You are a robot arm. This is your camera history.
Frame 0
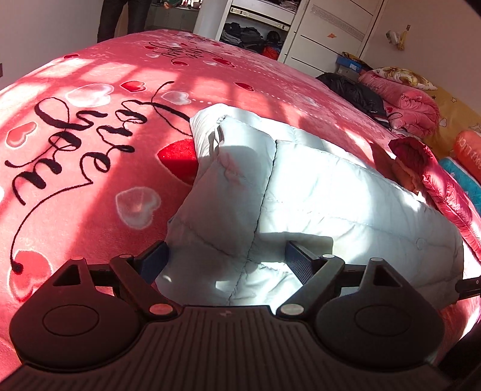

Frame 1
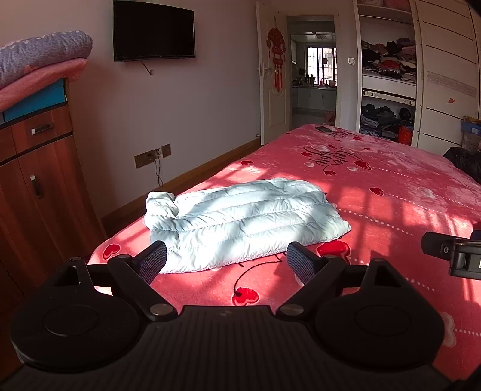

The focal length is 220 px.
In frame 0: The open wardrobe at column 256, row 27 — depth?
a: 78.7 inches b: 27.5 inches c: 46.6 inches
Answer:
a
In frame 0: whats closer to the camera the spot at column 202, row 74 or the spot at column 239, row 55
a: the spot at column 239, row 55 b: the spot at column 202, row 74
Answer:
b
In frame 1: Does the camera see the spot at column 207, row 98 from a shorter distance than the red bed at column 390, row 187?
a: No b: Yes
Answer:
a
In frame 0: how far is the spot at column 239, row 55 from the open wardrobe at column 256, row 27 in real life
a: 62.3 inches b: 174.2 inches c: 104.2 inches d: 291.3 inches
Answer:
a
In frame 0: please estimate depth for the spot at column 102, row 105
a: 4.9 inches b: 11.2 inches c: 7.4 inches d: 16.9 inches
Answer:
b
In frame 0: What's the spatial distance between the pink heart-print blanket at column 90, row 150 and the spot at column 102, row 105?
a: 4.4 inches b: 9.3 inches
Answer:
a
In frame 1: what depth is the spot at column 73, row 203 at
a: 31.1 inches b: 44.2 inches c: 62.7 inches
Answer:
a
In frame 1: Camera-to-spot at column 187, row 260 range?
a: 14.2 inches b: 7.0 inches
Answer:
a
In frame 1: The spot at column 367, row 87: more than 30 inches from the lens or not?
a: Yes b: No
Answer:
a
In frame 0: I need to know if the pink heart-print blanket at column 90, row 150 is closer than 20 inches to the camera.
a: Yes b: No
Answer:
a
